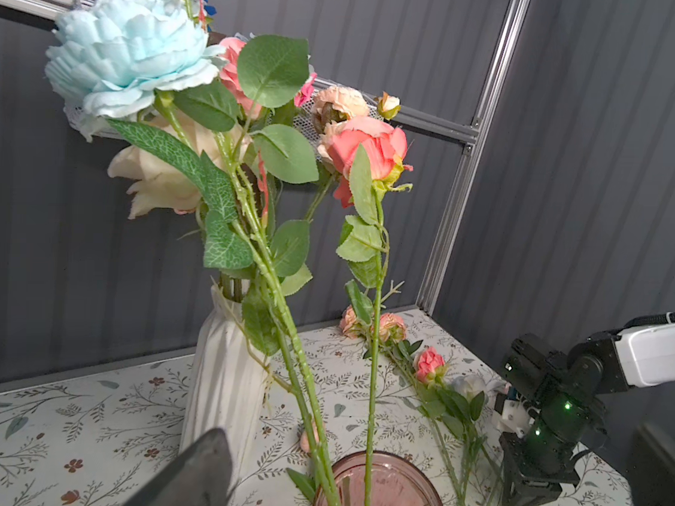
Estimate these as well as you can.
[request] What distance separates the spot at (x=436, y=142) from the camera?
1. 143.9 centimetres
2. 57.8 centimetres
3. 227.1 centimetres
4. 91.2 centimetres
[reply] 4
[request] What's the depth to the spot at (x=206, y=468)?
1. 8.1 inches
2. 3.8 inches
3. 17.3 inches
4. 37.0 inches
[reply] 2
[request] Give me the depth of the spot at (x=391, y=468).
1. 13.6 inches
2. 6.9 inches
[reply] 1
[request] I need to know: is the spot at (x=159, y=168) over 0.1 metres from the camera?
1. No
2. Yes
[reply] 2
